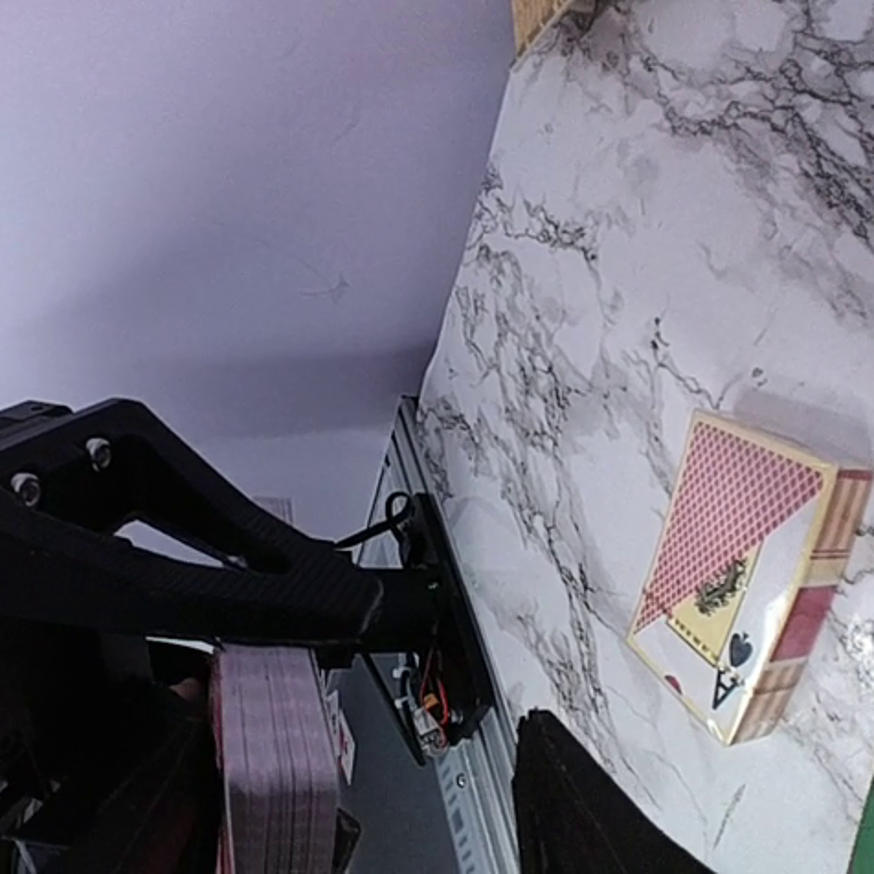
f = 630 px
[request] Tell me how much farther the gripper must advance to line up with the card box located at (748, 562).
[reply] 6.4 centimetres or so.
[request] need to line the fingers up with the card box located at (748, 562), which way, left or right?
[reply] Right, that's it.
